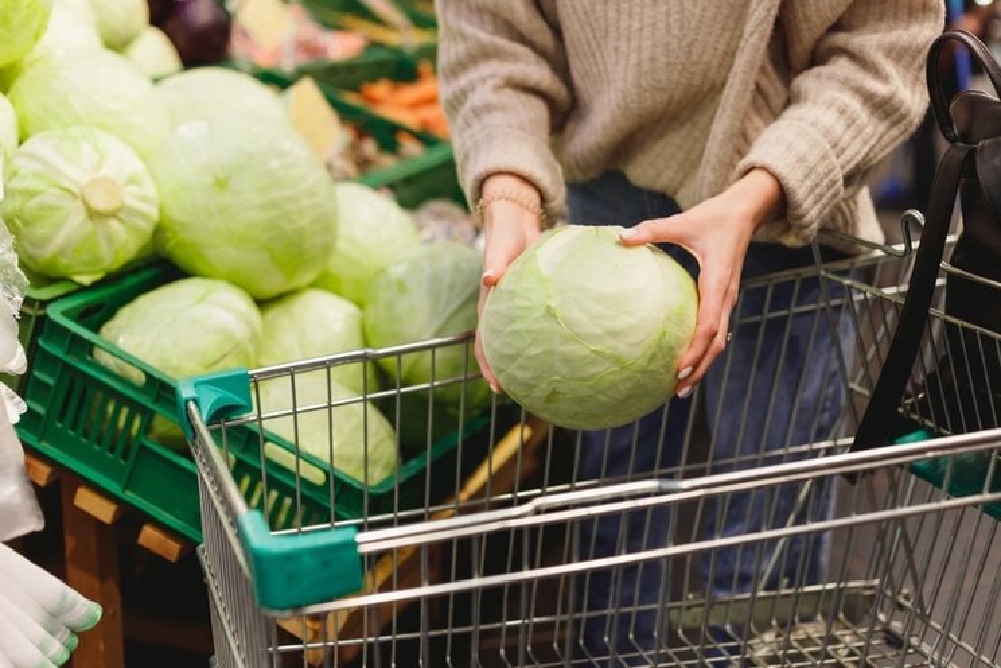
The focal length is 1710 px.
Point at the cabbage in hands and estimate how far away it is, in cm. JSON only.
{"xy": [588, 329], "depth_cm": 158.9}
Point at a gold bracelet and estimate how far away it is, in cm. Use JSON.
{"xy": [514, 201], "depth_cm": 182.5}
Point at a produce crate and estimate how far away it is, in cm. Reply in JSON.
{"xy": [155, 470], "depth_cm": 186.9}
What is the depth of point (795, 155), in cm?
173.4
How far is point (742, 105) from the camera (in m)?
1.82
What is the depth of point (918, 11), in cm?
179.1
